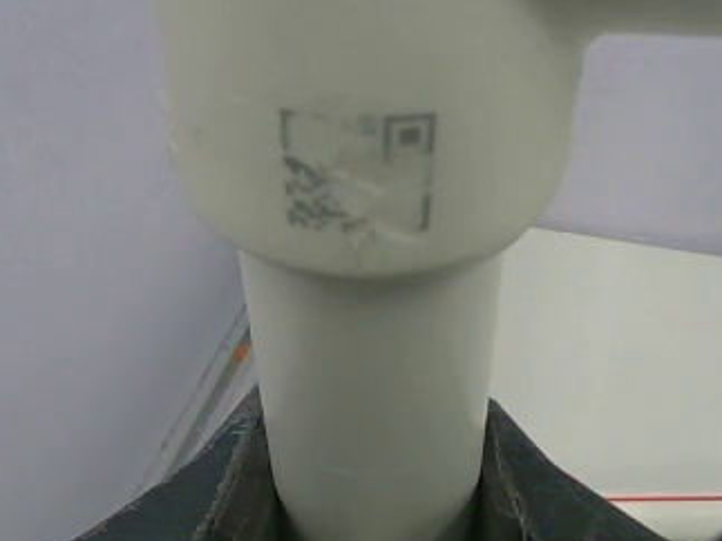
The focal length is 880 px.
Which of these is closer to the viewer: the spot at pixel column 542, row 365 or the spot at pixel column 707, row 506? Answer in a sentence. Of the two, the spot at pixel column 542, row 365 and the spot at pixel column 707, row 506, the one nearest the camera is the spot at pixel column 707, row 506.
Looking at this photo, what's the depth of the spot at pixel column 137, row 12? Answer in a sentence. The distance from the camera to the spot at pixel column 137, row 12 is 17.0 in.
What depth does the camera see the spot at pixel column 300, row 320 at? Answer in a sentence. The spot at pixel column 300, row 320 has a depth from the camera of 3.4 in.
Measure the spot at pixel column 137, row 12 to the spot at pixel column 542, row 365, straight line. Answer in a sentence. The distance of the spot at pixel column 137, row 12 from the spot at pixel column 542, row 365 is about 11.7 in.
